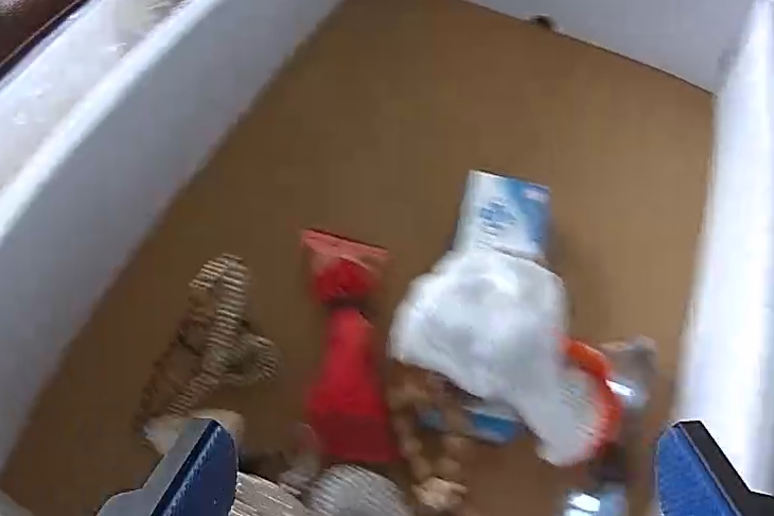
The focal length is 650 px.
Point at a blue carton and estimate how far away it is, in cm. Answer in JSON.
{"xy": [504, 216], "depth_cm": 34.4}
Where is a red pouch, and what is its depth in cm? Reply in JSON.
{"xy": [350, 370], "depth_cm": 28.4}
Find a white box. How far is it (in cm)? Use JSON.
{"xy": [85, 147], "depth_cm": 26.0}
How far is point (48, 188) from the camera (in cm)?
24.4
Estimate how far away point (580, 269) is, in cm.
36.1
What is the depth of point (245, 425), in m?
0.291
